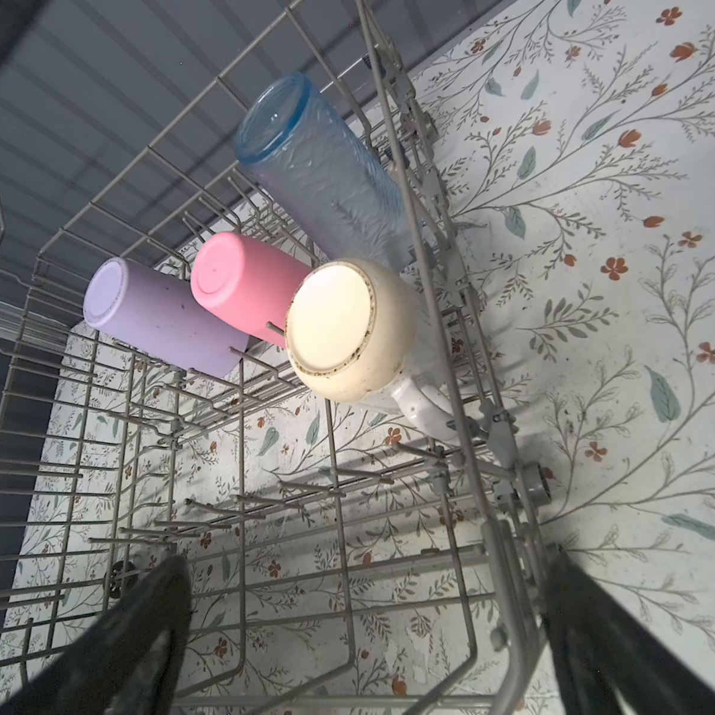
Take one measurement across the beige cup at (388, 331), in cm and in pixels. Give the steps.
Actual span ~ 7.4 cm
Endpoints: (361, 405), (406, 284)
Span in the image = sqrt((406 - 361)**2 + (405 - 284)**2) = 129 px
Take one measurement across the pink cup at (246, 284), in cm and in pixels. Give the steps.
Actual span ~ 6.7 cm
Endpoints: (230, 325), (264, 243)
Span in the image = sqrt((264 - 230)**2 + (325 - 243)**2) = 89 px
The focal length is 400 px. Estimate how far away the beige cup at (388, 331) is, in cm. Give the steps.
Distance from the camera = focal length * actual span / span in the image = 400 * 7.4 / 129 = 22.9 cm
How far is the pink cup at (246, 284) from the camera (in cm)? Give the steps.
Distance from the camera = focal length * actual span / span in the image = 400 * 6.7 / 89 = 30.1 cm
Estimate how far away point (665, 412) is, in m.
0.248
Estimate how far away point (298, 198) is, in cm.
27.1
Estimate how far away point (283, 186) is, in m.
0.264
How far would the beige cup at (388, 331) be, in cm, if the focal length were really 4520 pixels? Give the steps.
Distance from the camera = focal length * actual span / span in the image = 4520 * 7.4 / 129 = 259.3 cm
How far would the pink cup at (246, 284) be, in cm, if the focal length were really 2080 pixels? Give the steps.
Distance from the camera = focal length * actual span / span in the image = 2080 * 6.7 / 89 = 156.6 cm
